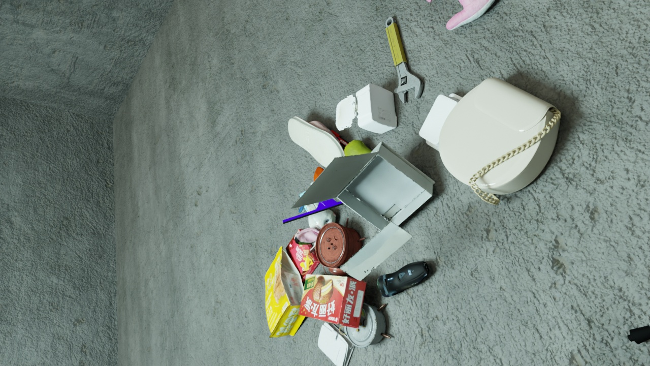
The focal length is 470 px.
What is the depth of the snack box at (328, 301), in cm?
118.9
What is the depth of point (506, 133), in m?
0.866
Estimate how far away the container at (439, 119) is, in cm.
104.6
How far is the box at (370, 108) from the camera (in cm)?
121.2
